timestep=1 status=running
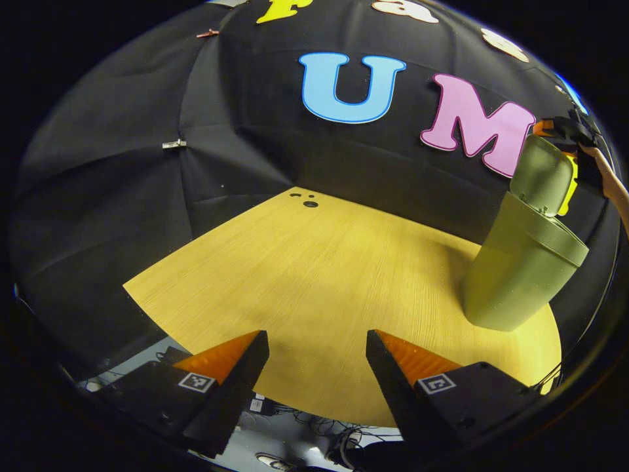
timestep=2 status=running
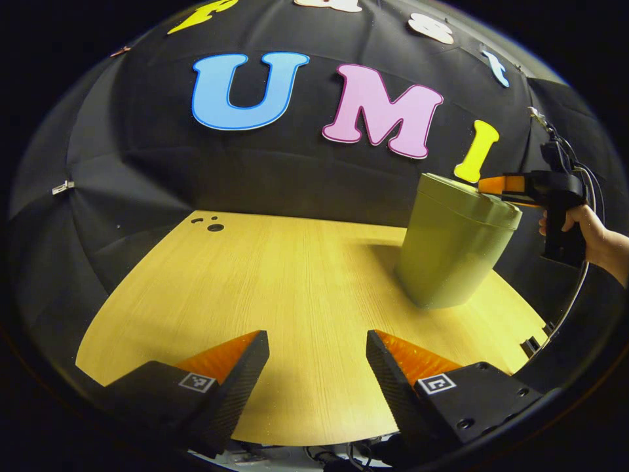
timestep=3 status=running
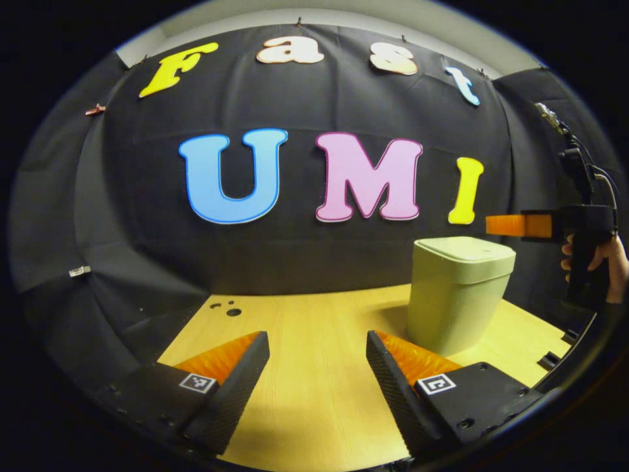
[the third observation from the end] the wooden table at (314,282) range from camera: 16.2 in
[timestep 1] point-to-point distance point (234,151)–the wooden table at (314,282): 26.5 in
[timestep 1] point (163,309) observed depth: 11.1 in
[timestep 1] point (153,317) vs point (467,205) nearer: Point (153,317)
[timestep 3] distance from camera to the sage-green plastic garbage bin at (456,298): 12.3 in
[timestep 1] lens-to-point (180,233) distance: 30.0 in
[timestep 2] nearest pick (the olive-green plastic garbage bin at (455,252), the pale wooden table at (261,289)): The olive-green plastic garbage bin
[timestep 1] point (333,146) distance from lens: 25.4 in
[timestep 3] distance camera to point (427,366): 3.3 in
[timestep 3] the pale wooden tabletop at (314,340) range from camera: 19.4 in
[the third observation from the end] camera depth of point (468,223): 23.6 in
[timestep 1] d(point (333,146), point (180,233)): 28.4 in
